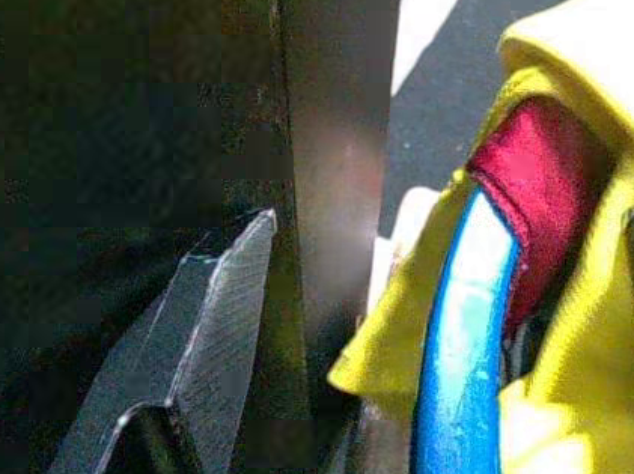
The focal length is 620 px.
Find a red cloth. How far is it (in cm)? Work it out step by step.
Position in the image: (541, 169)
Edge pixels: (480, 185), (572, 245)
Span in the image = √((572 − 480)² + (245 − 185)²) = 110 px
Physical span ≈ 2.1 cm
Depth = focal length × physical span / span in the image = 620 × 2.1 / 110 = 11.8 cm
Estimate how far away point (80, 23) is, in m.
0.072
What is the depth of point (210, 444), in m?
0.077
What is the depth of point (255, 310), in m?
0.096
